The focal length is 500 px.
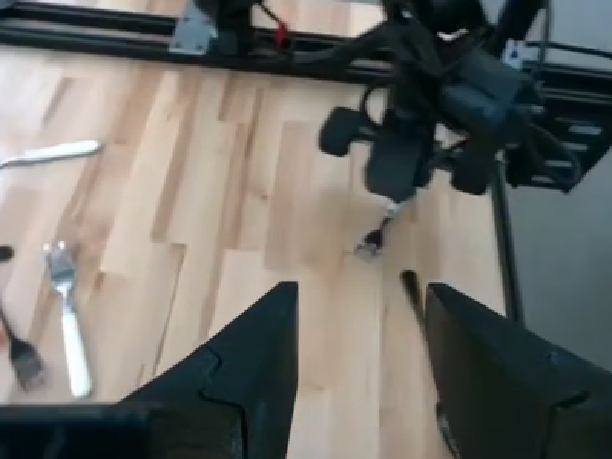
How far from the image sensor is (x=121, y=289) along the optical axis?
53.5 centimetres

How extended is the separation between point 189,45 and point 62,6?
0.678 ft

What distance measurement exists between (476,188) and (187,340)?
332mm

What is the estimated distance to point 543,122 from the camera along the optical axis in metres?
0.73

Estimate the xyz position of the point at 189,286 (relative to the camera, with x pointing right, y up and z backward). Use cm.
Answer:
(-12.6, -6.1, -54.2)

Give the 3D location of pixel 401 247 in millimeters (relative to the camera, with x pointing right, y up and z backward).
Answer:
(111, -21, -580)

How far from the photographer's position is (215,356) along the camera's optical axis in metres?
0.07

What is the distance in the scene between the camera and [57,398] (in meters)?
0.48

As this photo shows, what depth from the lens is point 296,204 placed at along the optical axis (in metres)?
0.60

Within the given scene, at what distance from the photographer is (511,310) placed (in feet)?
1.80

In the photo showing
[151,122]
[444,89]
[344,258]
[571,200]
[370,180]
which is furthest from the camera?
[571,200]

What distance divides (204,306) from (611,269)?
4.978 ft

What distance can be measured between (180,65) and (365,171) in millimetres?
363

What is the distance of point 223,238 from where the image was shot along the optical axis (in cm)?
57.2

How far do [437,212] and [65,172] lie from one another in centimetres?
45.4

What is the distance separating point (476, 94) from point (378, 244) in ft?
0.72

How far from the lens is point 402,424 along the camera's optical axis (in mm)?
485

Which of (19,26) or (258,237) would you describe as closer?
(258,237)

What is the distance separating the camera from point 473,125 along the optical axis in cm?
41.8

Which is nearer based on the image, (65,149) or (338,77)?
(65,149)

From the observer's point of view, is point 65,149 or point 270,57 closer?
point 65,149

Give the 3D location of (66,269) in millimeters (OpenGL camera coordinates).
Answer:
(-256, -43, -538)

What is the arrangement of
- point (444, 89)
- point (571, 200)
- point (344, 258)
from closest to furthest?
point (444, 89)
point (344, 258)
point (571, 200)
